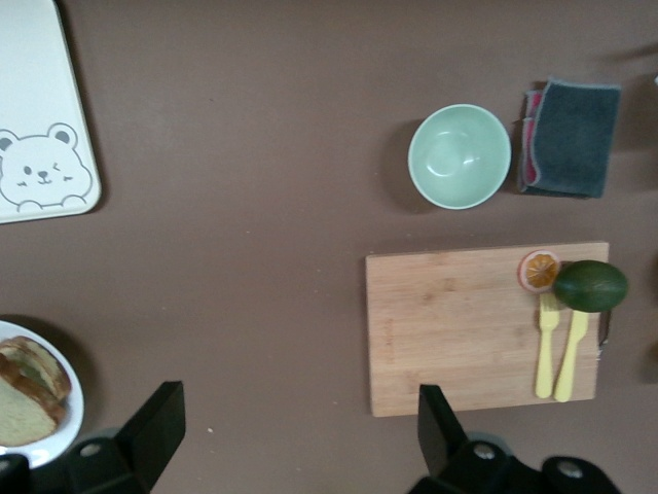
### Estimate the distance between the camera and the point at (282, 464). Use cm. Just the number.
60.0

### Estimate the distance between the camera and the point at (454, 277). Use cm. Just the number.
53.4

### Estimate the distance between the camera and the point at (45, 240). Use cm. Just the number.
51.9

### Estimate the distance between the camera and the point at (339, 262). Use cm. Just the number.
53.8

